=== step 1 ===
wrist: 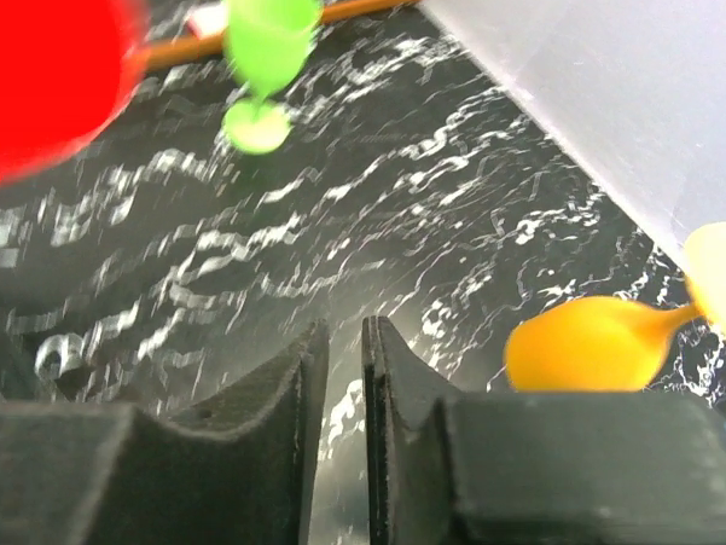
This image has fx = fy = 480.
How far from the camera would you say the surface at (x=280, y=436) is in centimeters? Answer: 6.9 centimetres
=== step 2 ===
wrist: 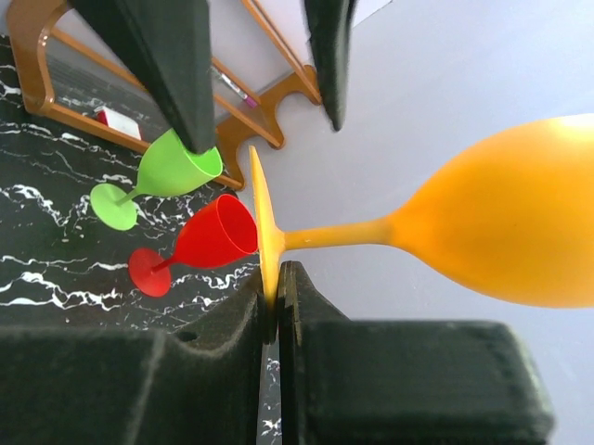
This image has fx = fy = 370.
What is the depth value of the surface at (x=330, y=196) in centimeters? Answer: 83.0 centimetres
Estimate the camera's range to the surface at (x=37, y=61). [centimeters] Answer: 46.2 centimetres
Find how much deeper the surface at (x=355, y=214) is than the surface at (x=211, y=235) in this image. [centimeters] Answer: 37.4 centimetres
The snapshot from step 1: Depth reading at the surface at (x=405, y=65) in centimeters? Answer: 69.2 centimetres
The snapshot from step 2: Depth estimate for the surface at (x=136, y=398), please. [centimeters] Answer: 3.4 centimetres
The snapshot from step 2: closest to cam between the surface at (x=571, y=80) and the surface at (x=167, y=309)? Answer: The surface at (x=167, y=309)
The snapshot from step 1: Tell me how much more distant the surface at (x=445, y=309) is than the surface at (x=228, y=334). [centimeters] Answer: 7.8 centimetres
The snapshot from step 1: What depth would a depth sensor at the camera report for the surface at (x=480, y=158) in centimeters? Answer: 65.5 centimetres
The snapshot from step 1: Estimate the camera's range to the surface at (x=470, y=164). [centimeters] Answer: 64.6 centimetres
